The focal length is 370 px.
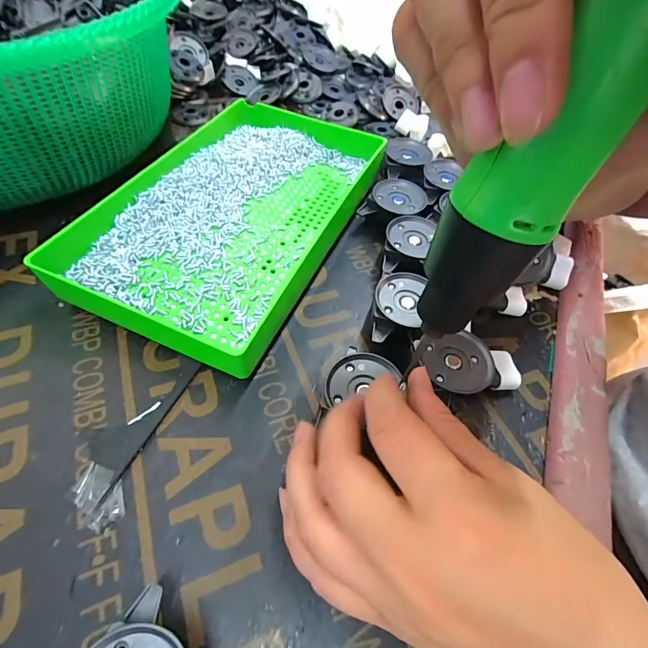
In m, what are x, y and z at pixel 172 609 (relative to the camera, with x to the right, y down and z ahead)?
(-0.064, 0.121, 0.158)

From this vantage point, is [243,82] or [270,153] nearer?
[270,153]

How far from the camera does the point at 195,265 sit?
254 mm

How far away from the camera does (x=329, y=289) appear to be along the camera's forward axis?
271mm

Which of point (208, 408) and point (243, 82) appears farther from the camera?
point (243, 82)

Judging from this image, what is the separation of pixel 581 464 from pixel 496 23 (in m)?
0.21

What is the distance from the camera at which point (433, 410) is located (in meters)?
0.17

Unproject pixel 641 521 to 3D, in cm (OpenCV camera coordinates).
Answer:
(15.0, 9.3, 17.5)

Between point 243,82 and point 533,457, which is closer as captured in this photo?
point 533,457

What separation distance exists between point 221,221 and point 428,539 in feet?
0.81

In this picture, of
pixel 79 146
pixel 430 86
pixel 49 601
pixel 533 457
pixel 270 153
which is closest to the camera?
pixel 430 86

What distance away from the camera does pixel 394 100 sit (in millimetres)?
427

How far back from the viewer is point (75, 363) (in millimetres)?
222

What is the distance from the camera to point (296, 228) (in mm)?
287

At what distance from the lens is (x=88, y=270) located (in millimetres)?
240

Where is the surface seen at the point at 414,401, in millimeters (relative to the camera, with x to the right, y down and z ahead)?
(42, 36, 173)

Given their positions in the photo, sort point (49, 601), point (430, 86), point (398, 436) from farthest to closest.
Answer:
point (49, 601), point (398, 436), point (430, 86)

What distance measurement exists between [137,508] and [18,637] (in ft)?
0.19

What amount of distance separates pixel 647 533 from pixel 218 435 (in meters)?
0.21

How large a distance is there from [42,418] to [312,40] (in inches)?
19.94

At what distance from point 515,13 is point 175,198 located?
258mm

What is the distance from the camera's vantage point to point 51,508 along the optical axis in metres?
0.18

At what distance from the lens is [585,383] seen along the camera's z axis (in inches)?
8.90
